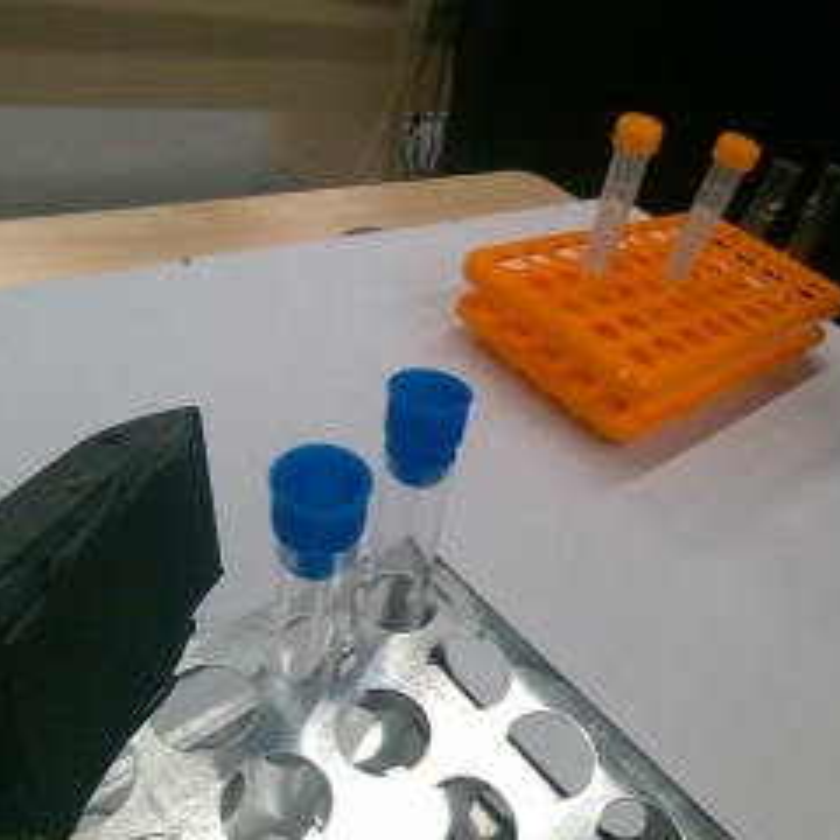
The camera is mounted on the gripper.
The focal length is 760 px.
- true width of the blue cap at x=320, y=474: 14mm
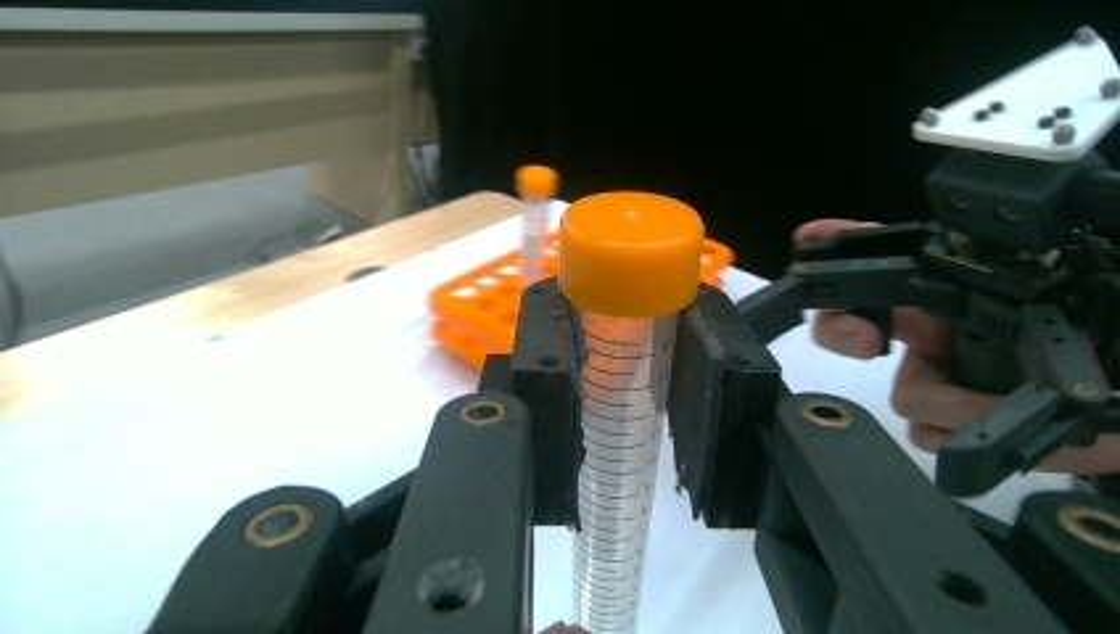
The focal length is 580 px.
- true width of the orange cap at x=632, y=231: 22mm
